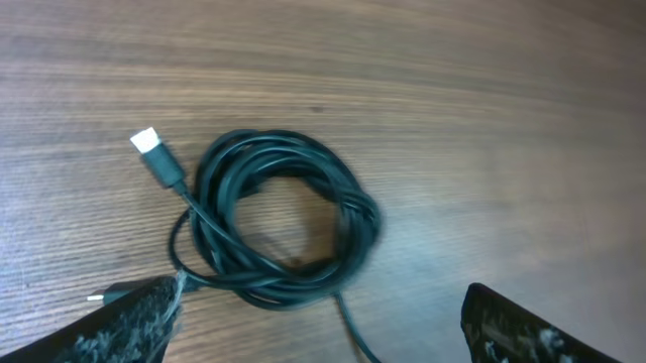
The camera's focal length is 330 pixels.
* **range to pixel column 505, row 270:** 9.5 inches.
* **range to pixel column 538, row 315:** 9.6 inches.
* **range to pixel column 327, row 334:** 7.0 inches.
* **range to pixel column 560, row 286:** 10.3 inches.
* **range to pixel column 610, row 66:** 15.1 inches.
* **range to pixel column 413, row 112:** 9.4 inches.
